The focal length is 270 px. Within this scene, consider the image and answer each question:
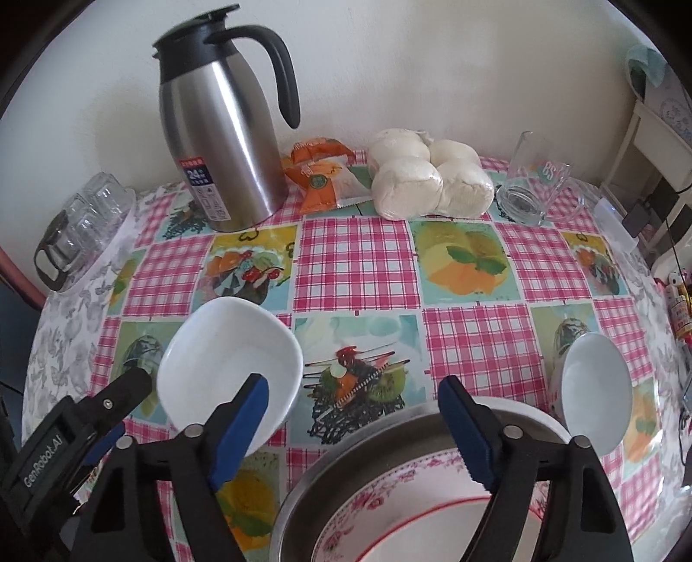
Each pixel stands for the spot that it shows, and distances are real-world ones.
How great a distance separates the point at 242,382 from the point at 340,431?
9.7 centimetres

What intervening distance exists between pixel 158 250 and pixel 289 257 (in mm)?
214

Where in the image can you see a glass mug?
[532,190]

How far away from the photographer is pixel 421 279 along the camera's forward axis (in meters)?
0.26

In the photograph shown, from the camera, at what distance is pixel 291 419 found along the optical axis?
0.666 ft

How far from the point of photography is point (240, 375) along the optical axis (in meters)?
0.22

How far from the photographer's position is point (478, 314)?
241mm

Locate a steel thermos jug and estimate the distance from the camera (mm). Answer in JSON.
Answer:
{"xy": [221, 138], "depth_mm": 207}

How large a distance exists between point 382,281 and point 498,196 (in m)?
0.23

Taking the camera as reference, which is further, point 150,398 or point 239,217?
point 239,217

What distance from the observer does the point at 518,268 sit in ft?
0.86

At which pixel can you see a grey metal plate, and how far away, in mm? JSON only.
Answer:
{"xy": [346, 445], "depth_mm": 140}

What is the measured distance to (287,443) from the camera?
7.61 inches

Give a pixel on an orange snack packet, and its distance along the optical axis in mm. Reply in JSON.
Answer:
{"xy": [325, 173], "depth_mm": 287}

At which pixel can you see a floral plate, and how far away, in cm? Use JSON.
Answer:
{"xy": [389, 489], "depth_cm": 13.8}

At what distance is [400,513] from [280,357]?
14.2 centimetres

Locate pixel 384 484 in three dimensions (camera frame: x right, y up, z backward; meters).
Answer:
(0.020, -0.109, -0.133)

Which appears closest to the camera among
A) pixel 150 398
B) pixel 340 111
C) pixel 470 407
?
pixel 470 407

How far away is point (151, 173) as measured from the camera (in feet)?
1.25

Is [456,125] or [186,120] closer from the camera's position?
[186,120]

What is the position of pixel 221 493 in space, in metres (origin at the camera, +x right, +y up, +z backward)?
(-0.113, -0.165, -0.168)

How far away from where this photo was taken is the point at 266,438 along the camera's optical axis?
0.455 ft

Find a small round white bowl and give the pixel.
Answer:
[593,389]
